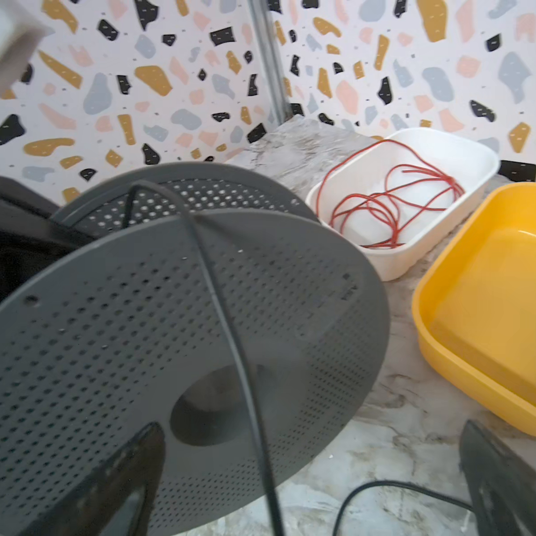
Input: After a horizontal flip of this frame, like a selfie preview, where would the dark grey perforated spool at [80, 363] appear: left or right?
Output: right
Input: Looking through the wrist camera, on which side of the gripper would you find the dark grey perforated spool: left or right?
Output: left
